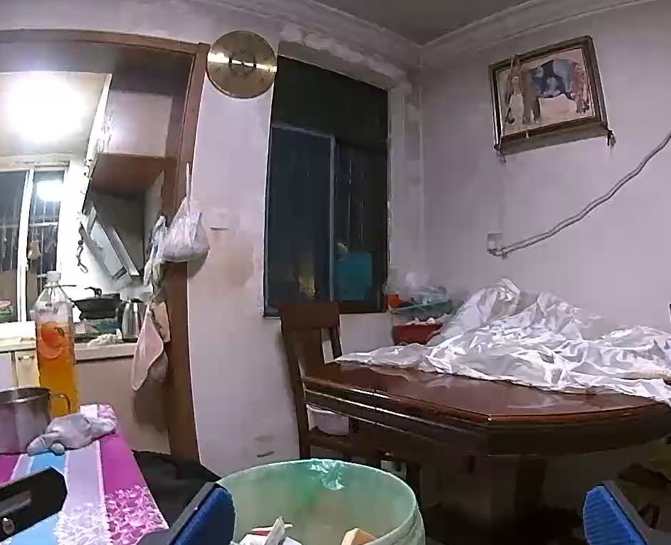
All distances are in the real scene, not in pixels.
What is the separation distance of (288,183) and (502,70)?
1.246 metres

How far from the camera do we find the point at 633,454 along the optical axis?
1.089 metres

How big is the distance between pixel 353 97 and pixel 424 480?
6.911ft

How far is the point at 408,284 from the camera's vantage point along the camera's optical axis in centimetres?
219.8

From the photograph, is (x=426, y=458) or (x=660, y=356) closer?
(x=426, y=458)

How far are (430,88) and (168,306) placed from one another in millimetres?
1917

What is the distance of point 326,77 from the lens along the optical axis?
7.588 feet

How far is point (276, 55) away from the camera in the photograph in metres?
1.958

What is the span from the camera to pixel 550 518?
1152mm

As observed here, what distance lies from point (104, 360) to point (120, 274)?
1089 mm

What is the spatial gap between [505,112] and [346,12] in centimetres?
102.8

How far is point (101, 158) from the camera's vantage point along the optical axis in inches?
72.29

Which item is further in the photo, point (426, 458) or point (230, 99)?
point (230, 99)

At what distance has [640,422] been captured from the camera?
0.618 metres

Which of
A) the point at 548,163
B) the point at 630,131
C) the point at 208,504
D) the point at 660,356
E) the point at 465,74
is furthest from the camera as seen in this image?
the point at 465,74

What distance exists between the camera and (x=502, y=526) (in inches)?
43.27

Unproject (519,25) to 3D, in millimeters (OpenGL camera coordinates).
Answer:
(863, 1350, -1894)

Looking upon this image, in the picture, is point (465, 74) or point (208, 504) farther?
point (465, 74)

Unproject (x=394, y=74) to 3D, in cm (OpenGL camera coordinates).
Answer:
(30.7, 123.2, -248.6)

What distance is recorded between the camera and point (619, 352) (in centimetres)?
94.3

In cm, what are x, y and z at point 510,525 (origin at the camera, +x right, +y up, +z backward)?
(52.4, -76.5, -109.7)

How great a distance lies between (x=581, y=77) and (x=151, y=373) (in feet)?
7.412

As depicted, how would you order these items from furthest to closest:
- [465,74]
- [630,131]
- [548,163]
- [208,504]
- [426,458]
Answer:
[465,74] → [548,163] → [630,131] → [426,458] → [208,504]
